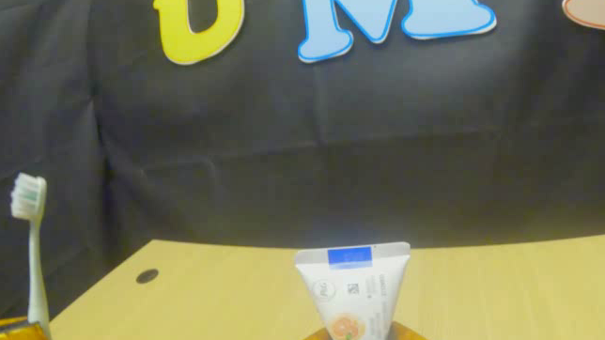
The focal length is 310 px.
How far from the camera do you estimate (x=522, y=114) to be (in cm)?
36.1

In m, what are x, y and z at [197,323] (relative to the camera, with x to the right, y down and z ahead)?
(-0.153, 0.225, 0.341)

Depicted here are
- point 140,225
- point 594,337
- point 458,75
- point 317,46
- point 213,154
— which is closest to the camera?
point 594,337

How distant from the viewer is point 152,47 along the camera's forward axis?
68.5cm

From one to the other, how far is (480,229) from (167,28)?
89.1 cm

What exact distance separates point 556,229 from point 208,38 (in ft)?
2.748

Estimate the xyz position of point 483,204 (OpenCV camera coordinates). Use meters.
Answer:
(0.292, 0.059, 0.425)

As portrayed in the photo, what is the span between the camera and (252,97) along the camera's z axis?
0.586m

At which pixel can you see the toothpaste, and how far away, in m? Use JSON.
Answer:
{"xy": [351, 305], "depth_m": 0.114}

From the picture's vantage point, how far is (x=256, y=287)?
0.402 m

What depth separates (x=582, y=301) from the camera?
0.192 m

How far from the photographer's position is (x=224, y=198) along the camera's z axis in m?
0.672

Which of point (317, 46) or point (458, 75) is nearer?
point (458, 75)

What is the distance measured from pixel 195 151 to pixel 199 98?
0.139 metres

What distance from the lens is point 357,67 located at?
47.4 cm

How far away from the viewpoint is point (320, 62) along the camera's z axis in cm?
50.5

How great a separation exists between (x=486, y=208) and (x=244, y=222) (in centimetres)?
49.5

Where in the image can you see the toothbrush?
(32, 258)

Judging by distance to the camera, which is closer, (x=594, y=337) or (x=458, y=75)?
(x=594, y=337)
